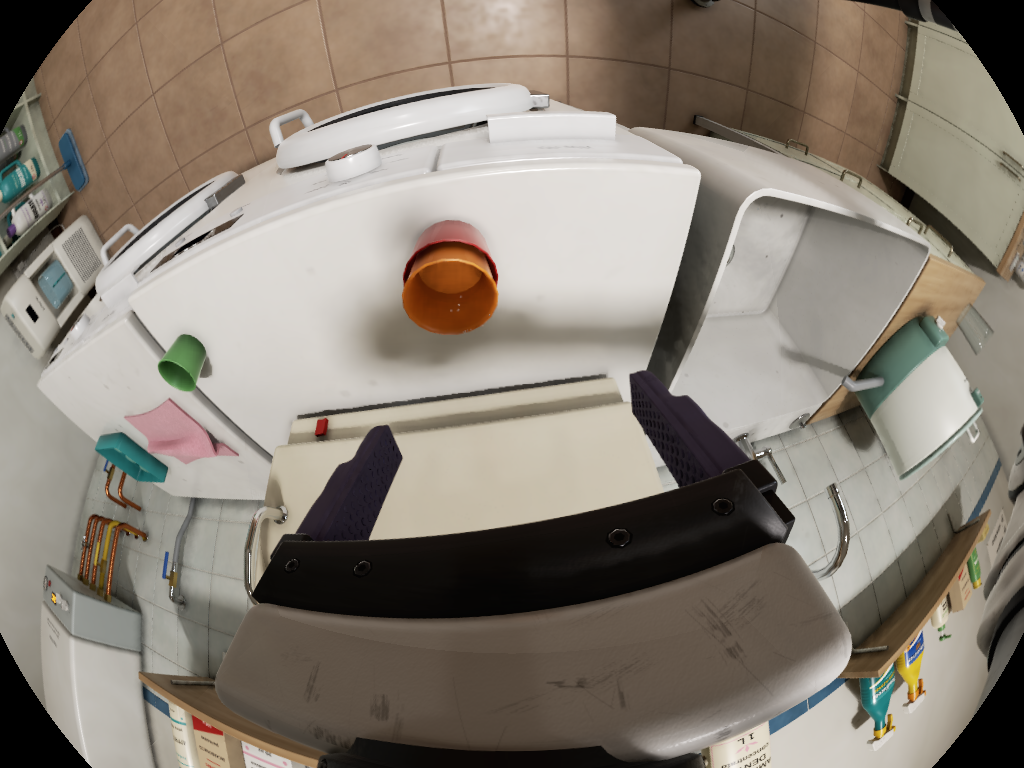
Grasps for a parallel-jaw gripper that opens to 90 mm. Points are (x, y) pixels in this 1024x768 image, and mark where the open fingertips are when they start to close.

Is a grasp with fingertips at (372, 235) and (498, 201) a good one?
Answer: No

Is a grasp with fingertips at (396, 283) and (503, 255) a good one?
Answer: Yes

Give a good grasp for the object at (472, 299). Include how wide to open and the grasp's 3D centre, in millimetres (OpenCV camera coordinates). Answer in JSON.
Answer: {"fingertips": [[395, 256], [504, 257]], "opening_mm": 86, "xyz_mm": [-48, -100, 251]}

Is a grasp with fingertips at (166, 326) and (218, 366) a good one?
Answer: Yes

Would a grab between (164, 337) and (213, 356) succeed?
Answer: Yes

